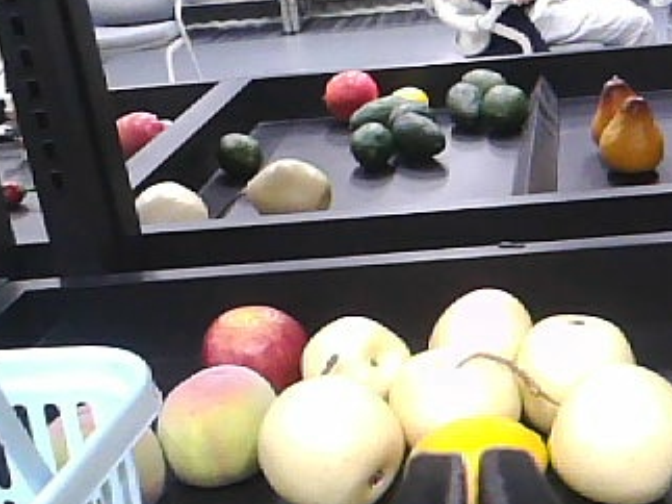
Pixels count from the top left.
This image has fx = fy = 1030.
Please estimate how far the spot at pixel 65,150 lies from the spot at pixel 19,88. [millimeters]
57 mm

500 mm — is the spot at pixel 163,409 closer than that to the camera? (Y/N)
N

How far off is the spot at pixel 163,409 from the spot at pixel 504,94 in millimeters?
850 mm

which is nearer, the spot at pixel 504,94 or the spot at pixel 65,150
the spot at pixel 65,150

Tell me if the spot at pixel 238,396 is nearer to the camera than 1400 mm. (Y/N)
Y

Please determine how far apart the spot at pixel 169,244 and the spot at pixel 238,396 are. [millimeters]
313 mm

